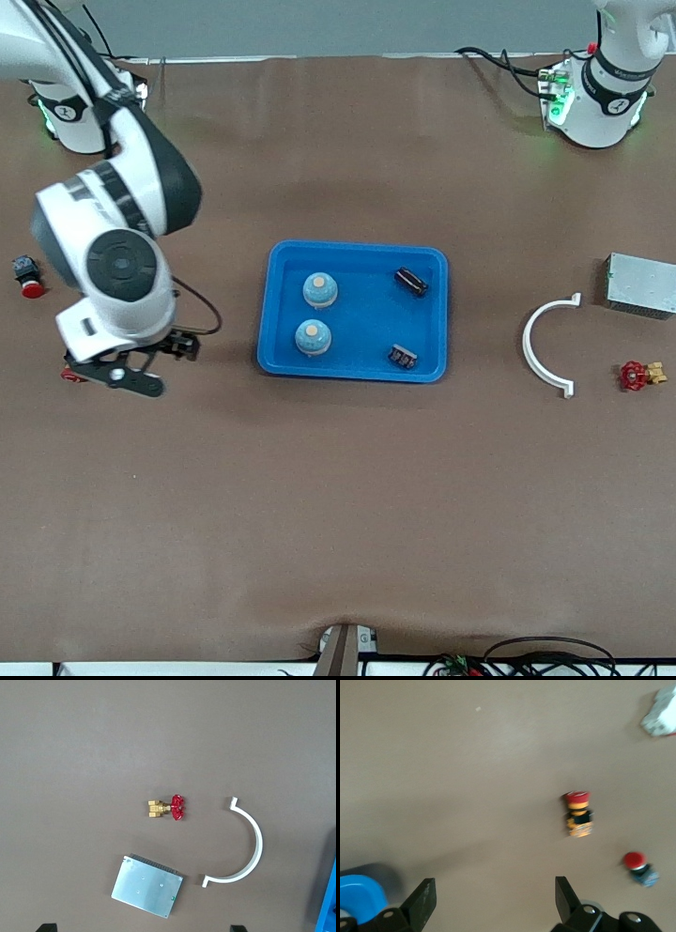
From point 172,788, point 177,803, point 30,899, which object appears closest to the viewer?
point 177,803

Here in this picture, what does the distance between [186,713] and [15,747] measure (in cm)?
38.2

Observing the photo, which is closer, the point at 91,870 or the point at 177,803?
the point at 177,803

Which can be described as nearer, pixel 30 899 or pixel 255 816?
pixel 255 816

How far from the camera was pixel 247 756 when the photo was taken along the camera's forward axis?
60.6 centimetres

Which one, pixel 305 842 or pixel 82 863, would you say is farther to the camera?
pixel 82 863

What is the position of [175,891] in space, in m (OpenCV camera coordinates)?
(0.016, 0.179, 0.594)

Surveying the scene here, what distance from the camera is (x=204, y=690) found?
0.607 meters

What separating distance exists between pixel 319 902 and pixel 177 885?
1.004 ft

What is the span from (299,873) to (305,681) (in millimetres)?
383

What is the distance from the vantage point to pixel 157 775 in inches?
24.56

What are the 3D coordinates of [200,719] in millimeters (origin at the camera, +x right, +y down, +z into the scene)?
(65, -175, 611)

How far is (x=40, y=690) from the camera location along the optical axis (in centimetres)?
63.6

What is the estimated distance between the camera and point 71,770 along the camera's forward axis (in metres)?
0.640

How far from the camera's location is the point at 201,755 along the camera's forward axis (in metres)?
0.614

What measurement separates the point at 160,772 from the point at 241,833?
21.4 cm

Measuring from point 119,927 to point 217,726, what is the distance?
0.491 metres

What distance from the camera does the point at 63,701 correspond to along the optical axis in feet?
2.077

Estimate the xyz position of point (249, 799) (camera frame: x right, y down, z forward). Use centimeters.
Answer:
(16.8, -1.3, 60.9)

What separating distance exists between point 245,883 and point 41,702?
0.586 meters

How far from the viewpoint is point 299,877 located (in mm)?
608

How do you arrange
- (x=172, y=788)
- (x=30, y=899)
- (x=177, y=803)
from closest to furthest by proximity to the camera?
1. (x=177, y=803)
2. (x=172, y=788)
3. (x=30, y=899)

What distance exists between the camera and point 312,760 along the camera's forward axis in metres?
0.595
